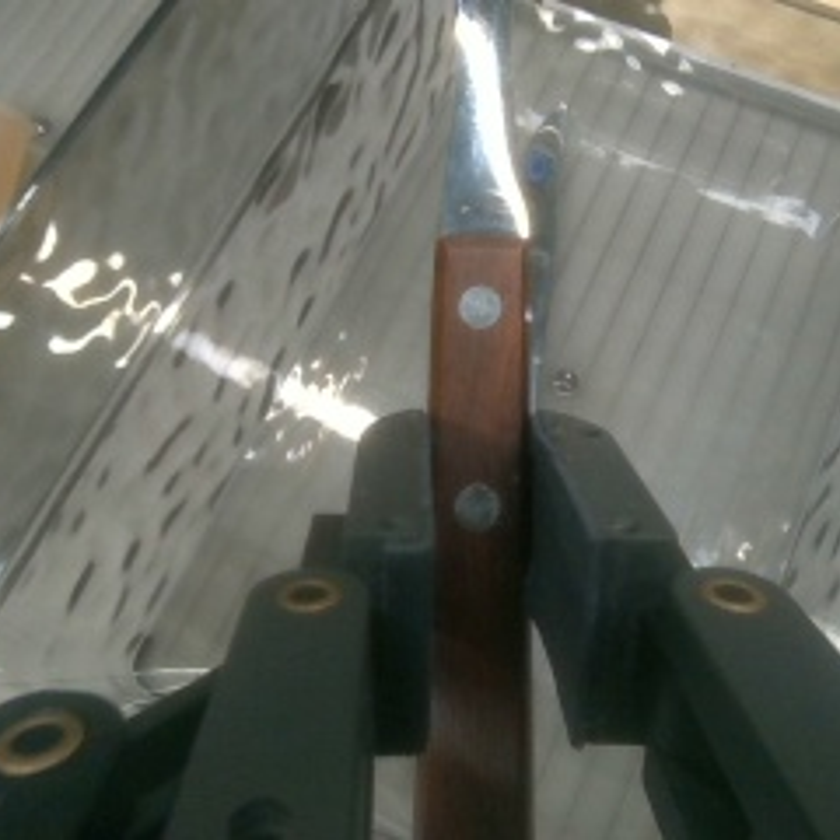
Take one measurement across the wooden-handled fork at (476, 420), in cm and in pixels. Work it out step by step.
Physical size ≈ 1.1 cm
Edges: (432, 420), (526, 420)
Size in the image = 526 - 432 = 94 px
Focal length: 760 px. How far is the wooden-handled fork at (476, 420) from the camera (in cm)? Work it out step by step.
Depth = focal length · physical size / size in the image = 760 · 1.1 / 94 = 8.9 cm
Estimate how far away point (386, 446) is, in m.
0.085
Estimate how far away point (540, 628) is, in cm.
8.3
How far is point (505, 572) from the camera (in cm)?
8.7
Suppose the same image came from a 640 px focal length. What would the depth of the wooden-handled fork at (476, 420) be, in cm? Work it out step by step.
Depth = focal length · physical size / size in the image = 640 · 1.1 / 94 = 7.5 cm
